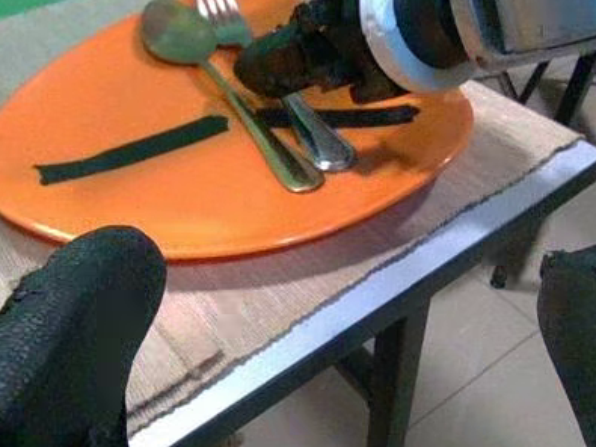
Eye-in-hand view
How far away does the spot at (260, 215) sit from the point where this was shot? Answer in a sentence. The distance between the lens and the spot at (260, 215) is 25cm.
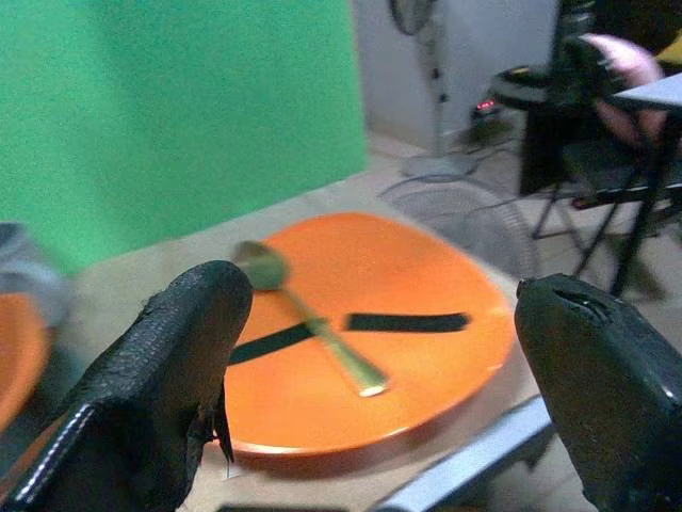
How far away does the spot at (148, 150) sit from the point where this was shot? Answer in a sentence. The distance between the lens and the spot at (148, 150) is 40cm.
